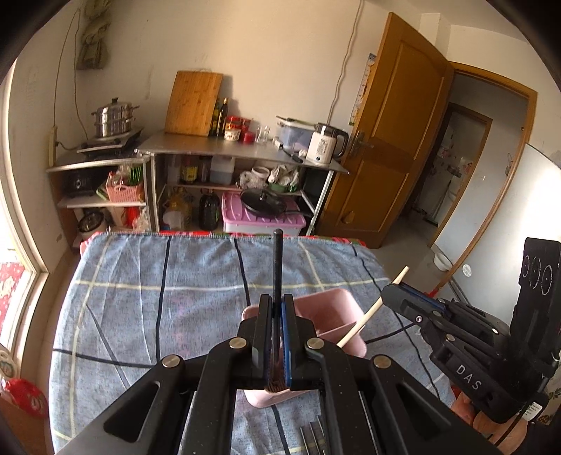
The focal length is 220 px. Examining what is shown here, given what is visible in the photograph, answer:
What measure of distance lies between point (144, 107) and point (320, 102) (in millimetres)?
1237

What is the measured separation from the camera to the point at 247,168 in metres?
1.521

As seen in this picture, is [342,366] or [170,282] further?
[170,282]

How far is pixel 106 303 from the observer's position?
291mm

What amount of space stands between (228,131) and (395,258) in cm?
193.0

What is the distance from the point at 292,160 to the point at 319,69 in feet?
2.618

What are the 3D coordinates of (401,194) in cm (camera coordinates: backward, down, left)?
(-159.6, -43.6, -106.2)

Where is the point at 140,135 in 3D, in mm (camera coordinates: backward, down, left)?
(-1100, -745, 930)

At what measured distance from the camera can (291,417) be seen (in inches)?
9.46

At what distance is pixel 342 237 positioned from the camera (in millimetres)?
1759

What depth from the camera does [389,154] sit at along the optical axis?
1.308m

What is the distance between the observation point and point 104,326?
0.259m

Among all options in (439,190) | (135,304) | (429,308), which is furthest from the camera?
(439,190)

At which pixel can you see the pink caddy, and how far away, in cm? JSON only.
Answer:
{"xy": [326, 315], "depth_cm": 29.3}

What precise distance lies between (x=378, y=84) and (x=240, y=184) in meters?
1.155

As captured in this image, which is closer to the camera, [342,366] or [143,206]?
[342,366]

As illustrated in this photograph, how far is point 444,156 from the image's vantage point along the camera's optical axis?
2.485 m

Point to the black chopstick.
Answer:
(278, 266)

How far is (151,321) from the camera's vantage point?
30.2 cm
